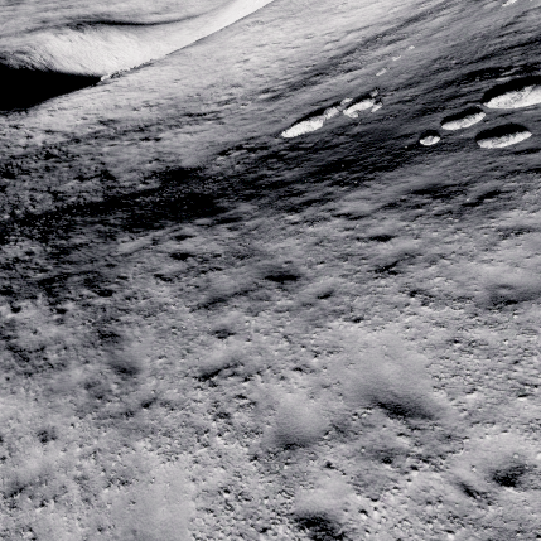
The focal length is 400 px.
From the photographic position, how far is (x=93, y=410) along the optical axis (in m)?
8.55

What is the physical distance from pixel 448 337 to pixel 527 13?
19.5 m

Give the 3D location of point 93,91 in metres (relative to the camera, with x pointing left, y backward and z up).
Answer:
(20.36, -42.54, 20.64)

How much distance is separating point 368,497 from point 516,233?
541cm

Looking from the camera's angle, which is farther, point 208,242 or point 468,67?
point 468,67

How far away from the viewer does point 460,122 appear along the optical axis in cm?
1230

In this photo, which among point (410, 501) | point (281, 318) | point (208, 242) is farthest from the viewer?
point (208, 242)

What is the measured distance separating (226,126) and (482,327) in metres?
21.8

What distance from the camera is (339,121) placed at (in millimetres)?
17539

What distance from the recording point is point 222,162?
1913 cm

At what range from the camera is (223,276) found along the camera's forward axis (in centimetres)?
1064

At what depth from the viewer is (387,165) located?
12.1 meters

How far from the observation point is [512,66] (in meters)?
14.7

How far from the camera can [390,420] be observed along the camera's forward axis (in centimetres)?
635

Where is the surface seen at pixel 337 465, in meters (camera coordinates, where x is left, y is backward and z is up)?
(-0.89, -6.15, -2.68)

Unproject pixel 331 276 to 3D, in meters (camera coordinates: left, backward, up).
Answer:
(-1.28, -9.08, -0.08)

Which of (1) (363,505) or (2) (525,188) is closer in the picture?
(1) (363,505)

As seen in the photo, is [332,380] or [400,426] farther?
[332,380]

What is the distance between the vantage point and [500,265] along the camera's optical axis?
762 centimetres

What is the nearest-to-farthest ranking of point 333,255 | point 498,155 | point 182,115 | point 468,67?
1. point 333,255
2. point 498,155
3. point 468,67
4. point 182,115

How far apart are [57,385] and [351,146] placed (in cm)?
1184

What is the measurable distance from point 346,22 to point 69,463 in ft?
123

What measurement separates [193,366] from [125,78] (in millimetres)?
45020
